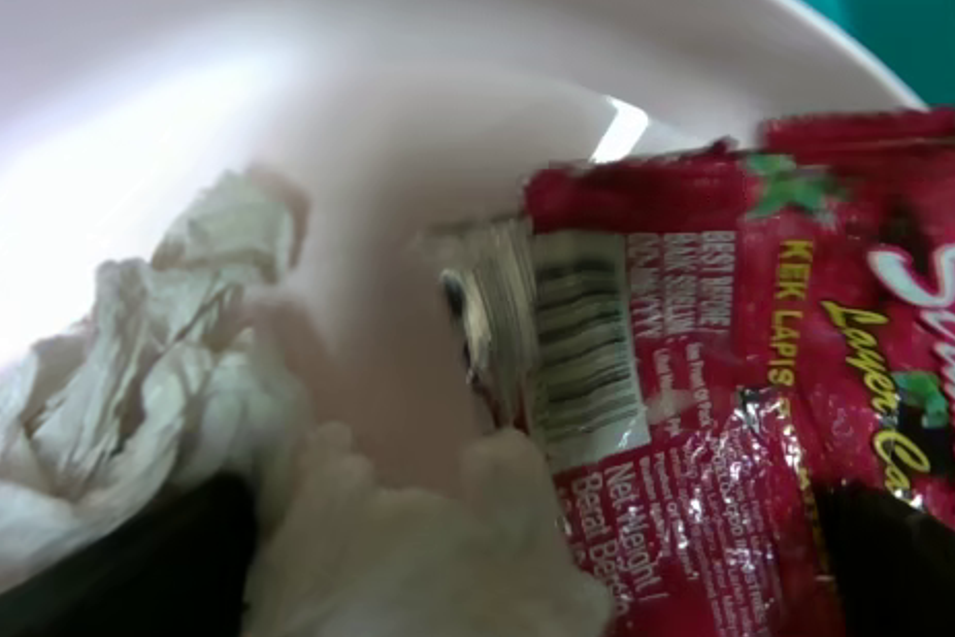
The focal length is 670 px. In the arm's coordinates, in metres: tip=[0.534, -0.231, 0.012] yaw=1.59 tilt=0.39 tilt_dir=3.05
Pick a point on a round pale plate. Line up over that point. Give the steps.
Round pale plate: at (394, 50)
Going straight down, the gripper lands at: (543, 514)
Gap right in the image ≈ -0.022 m
Gap up in the image ≈ 0.066 m
Image right, in the arm's axes = (cos(yaw), sin(yaw)) = (cos(1.59), sin(1.59)) = (-0.019, 1.000)
Image up, in the arm's axes = (-sin(yaw), cos(yaw)) = (-1.000, -0.019)
Move = gap right * image right + gap up * image up = -0.022 * (-0.019, 1.000) + 0.066 * (-1.000, -0.019) = (-0.066, -0.023) m
New position = tip + move = (0.534, -0.231) + (-0.066, -0.023) = (0.468, -0.254) m
Distance to move = sqrt((-0.066)^2 + (-0.023)^2) = 0.070 m
Lined up already (within 0.02 m)? 0.070 >= 0.02, so no
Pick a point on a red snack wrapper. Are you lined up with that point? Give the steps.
Red snack wrapper: at (702, 382)
Going straight down, the gripper lands at: (543, 514)
Gap right in the image ≈ 0.017 m
Gap up in the image ≈ 0.024 m
Image right, in the arm's axes = (cos(yaw), sin(yaw)) = (cos(1.59), sin(1.59)) = (-0.019, 1.000)
Image up, in the arm's axes = (-sin(yaw), cos(yaw)) = (-1.000, -0.019)
Move = gap right * image right + gap up * image up = 0.017 * (-0.019, 1.000) + 0.024 * (-1.000, -0.019) = (-0.024, 0.017) m
New position = tip + move = (0.534, -0.231) + (-0.024, 0.017) = (0.510, -0.214) m
Distance to move = sqrt((-0.024)^2 + 0.017^2) = 0.029 m
Lined up (within 0.02 m)? 0.029 >= 0.02, so no
